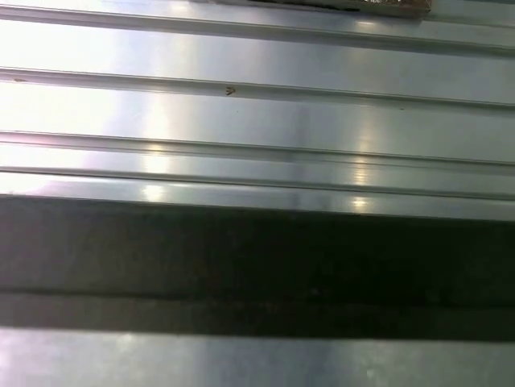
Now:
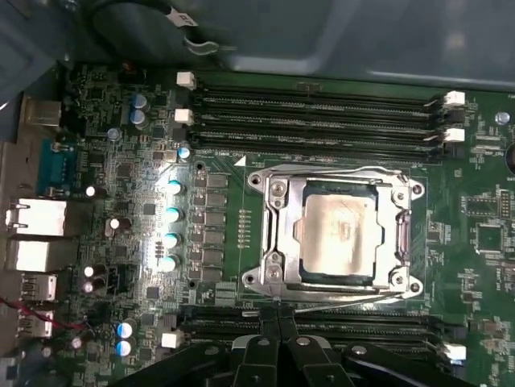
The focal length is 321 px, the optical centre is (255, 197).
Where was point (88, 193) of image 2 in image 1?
out of view
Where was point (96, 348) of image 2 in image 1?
out of view
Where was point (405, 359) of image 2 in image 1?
on the gripper
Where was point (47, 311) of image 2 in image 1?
out of view
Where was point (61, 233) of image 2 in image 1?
out of view
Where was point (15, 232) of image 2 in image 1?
out of view
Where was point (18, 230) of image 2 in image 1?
out of view
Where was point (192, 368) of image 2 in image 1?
on the gripper
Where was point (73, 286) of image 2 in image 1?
out of view
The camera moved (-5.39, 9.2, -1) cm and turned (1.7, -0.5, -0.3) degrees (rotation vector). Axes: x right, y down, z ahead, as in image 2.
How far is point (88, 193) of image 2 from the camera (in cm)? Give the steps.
Match in image 1: out of view, so can't triangulate
Estimated depth ≈ 16.6 cm
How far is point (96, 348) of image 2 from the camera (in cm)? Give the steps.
Match in image 1: out of view, so can't triangulate
Estimated depth ≈ 17.2 cm
